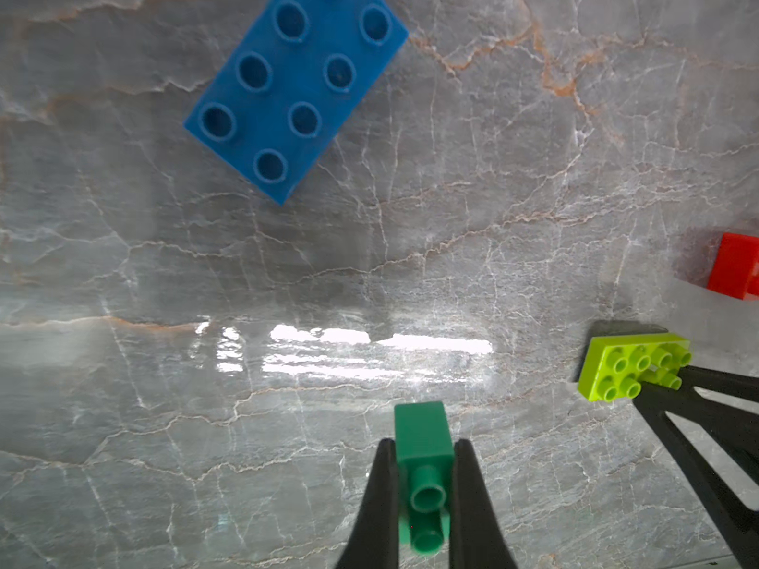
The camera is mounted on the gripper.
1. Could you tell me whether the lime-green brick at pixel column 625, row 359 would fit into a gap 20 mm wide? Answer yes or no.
No
